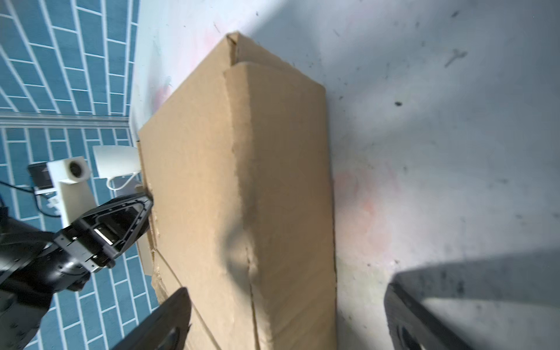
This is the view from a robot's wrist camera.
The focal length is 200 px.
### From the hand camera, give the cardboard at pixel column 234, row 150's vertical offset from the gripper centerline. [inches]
2.5 inches up.

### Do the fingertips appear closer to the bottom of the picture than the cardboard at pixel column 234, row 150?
Yes.

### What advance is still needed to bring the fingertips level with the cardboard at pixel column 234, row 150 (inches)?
Roughly 0.5 inches.

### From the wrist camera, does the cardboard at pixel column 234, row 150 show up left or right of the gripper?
Left.

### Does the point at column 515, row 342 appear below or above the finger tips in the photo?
Below.

